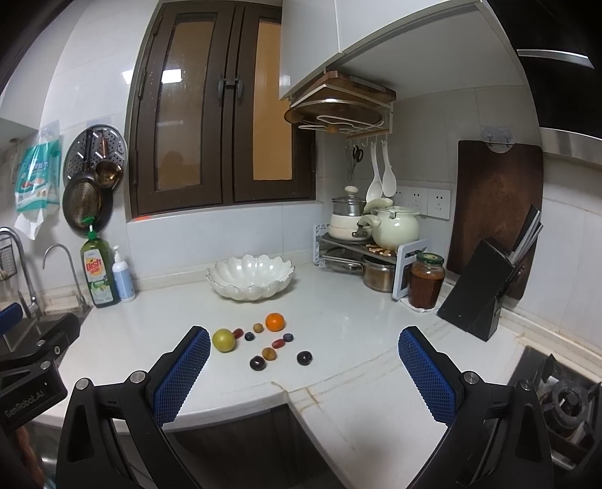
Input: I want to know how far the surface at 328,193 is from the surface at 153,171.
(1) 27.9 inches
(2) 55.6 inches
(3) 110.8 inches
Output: (1)
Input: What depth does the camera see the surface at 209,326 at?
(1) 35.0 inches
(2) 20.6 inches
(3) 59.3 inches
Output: (2)
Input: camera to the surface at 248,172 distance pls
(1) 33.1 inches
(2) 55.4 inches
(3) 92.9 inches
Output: (1)
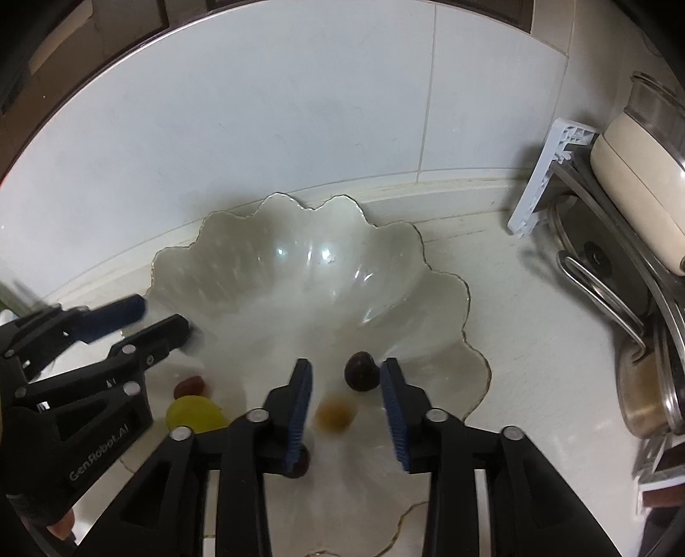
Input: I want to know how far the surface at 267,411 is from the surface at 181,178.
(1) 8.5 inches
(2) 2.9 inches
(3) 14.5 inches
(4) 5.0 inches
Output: (1)
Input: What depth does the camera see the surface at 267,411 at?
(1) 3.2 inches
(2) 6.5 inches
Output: (1)
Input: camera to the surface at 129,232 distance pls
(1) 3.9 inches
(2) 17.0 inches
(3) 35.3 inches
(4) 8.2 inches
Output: (4)
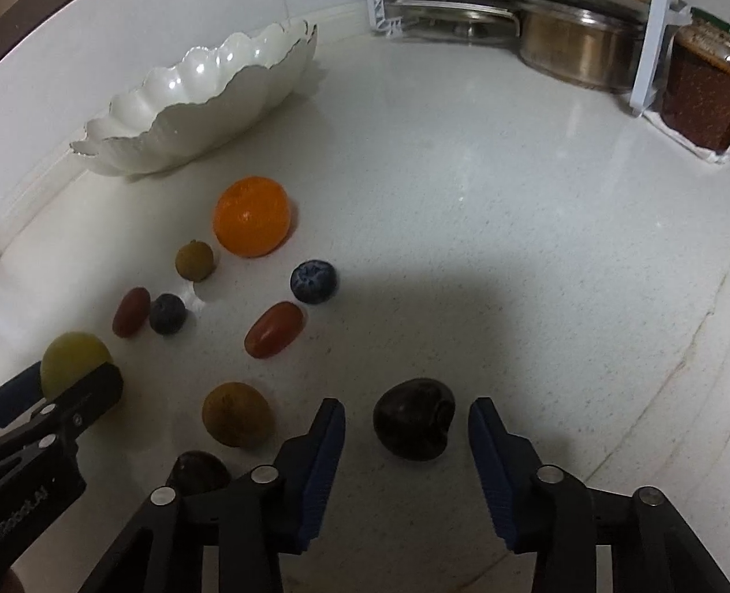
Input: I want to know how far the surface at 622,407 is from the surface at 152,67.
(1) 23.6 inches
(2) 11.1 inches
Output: (1)
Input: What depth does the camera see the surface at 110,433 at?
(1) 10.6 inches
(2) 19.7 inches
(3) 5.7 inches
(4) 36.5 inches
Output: (3)
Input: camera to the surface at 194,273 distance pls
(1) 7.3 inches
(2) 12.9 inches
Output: (1)
